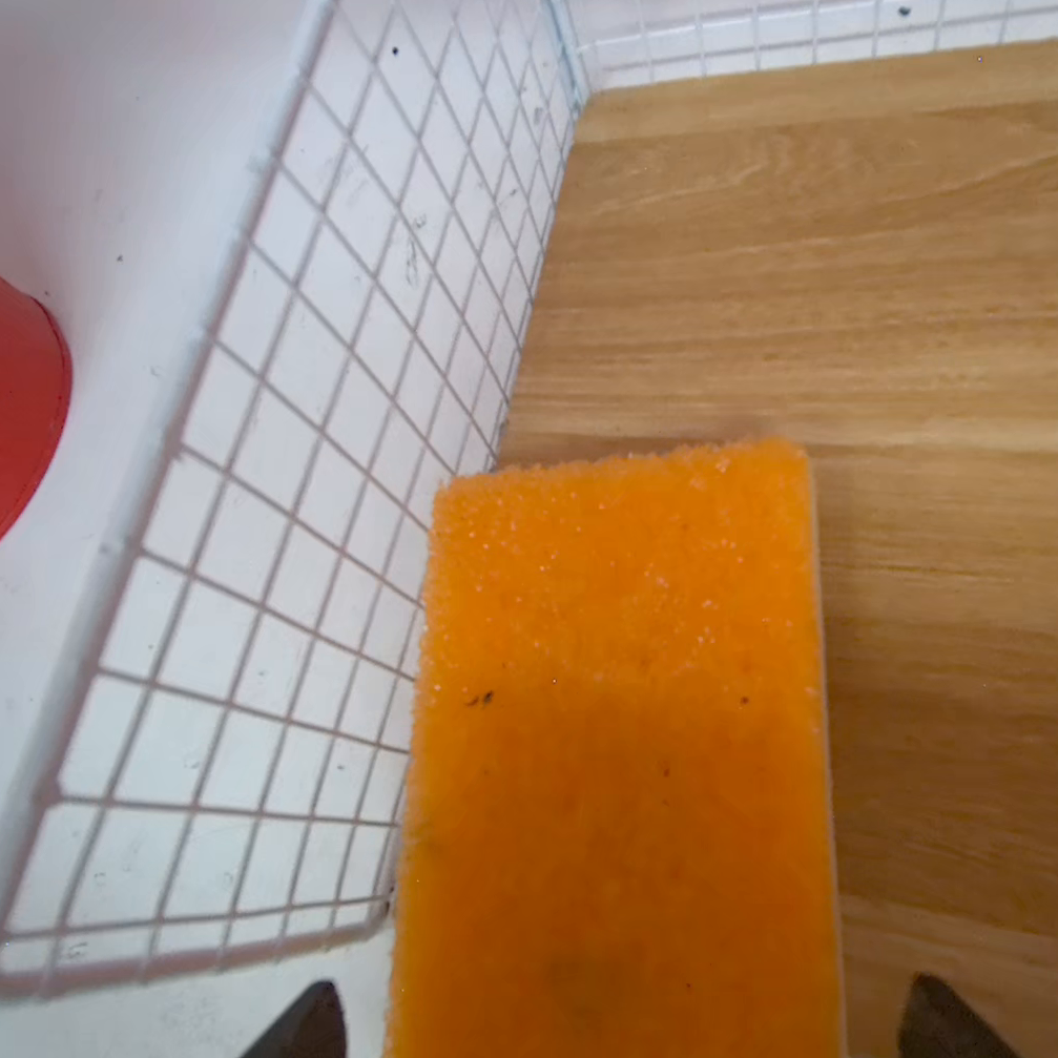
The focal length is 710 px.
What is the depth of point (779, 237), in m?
0.15
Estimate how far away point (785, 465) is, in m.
0.11
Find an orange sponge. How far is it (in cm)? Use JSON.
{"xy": [614, 1027], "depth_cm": 9.8}
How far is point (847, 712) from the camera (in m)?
0.12
